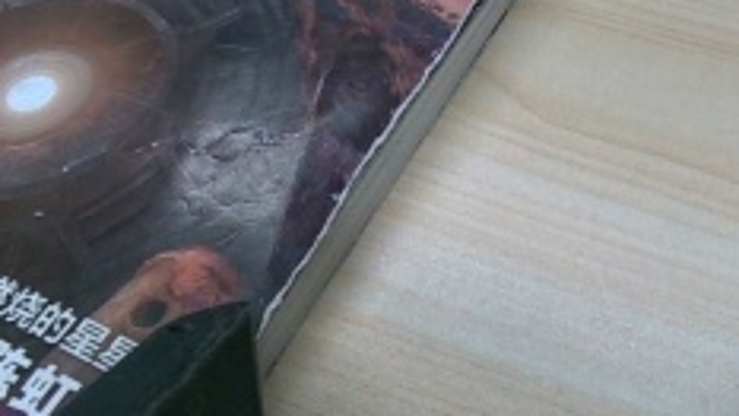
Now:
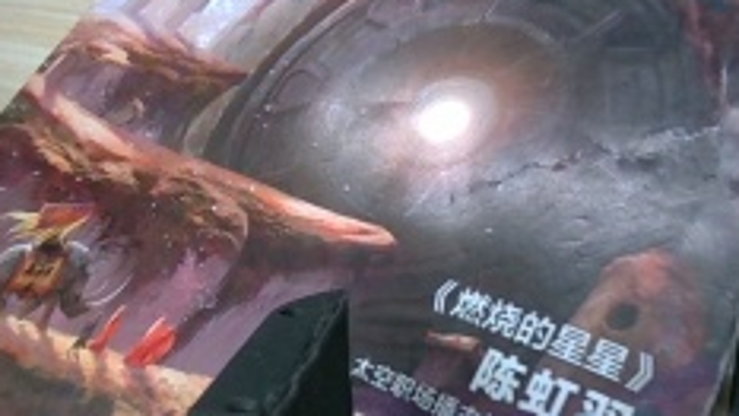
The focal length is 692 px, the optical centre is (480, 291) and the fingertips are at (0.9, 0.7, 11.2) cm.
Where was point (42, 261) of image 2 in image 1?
out of view
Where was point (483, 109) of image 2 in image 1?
[75, 87]
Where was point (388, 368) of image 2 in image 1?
out of view
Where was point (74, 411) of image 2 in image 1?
out of view
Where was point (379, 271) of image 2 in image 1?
out of view
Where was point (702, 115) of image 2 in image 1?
[288, 120]
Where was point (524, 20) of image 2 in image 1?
[147, 4]
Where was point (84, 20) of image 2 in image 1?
out of view
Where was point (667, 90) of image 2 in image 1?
[262, 91]
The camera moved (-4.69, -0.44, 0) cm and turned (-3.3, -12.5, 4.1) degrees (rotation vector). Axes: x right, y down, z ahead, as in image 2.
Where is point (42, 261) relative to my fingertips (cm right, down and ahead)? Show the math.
Match in image 1: out of view, so can't triangulate
Depth by eye ≈ 14.9 cm
Right of the camera = (x − centre x) × depth ÷ focal length = (42 − 480) × 14.9 ÷ 692 = -9.4 cm
Down from the camera = (y − centre y) × depth ÷ focal length = (261 − 291) × 14.9 ÷ 692 = -0.6 cm
From the fingertips = (right, down, depth) − fingertips = (-9.4, -0.6, 14.9) − (0.9, 0.7, 11.2) = (-10.3, -1.3, 3.7) cm
If I closed now, would that point be between the fingertips? no
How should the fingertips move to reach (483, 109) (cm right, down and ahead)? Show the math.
Match in image 1: (75, 87)
Lens distortion: small
With the camera's turn undone = (75, 87) rotated by (3.3, 12.5, -4.1) degrees = (239, 87)
Disparity in x = 239 − 483 = -244 px
Pixels from centre = 239 − 480 = -241 px
Depth = (focal length × move right − pixels from centre × move ahead) ÷ disparity = (692 × (-4.69) − (-241) × 0) ÷ (-244) = (-3245.48 − 0) ÷ (-244) = -3245.48 ÷ (-244) = 13.3 cm
Right of the camera = (x − centre x) × depth ÷ focal length = (483 − 480) × 13.3 ÷ 692 = 0.1 cm
Down from the camera = (y − centre y) × depth ÷ focal length = (109 − 291) × 13.3 ÷ 692 = -3.5 cm
From the fingertips = (right, down, depth) − fingertips = (0.1, -3.5, 13.3) − (0.9, 0.7, 11.2) = (-0.8, -4.2, 2.1) cm
If I closed now, would that point be between the fingertips? no
